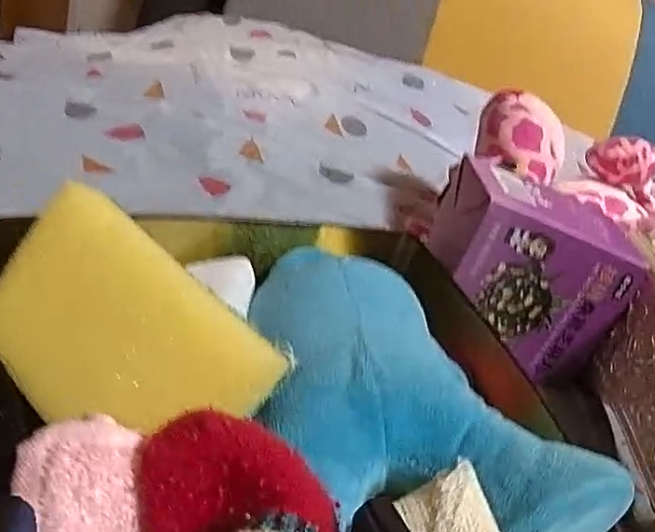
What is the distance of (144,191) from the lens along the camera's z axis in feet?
1.26

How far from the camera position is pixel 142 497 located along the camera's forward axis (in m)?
0.12

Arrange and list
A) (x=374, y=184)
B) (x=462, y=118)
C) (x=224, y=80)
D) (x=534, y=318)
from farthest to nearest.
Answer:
(x=462, y=118) → (x=224, y=80) → (x=374, y=184) → (x=534, y=318)

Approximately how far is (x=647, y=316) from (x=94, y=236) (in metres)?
0.30

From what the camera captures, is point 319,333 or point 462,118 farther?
point 462,118

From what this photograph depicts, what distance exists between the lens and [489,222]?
0.28m

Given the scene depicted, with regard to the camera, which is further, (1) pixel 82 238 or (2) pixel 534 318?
(2) pixel 534 318

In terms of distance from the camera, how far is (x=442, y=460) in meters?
0.18

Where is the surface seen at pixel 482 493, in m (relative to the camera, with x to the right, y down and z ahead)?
(0.052, 0.068, 0.166)

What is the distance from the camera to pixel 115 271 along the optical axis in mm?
175

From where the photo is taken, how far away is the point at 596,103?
953mm

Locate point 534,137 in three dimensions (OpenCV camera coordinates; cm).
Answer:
(15.1, -9.4, 38.8)

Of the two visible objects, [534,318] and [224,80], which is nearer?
[534,318]

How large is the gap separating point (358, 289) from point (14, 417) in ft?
0.49

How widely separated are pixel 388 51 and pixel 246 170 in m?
0.65

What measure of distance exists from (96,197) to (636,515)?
1.008 ft

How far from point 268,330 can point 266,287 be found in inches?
1.46

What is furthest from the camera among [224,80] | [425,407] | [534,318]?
[224,80]

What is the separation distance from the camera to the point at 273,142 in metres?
0.50

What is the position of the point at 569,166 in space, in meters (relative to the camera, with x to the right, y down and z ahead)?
(0.352, -0.149, 0.768)

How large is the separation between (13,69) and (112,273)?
496 millimetres

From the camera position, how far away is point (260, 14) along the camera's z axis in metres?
0.99

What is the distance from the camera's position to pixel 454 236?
31.1 centimetres
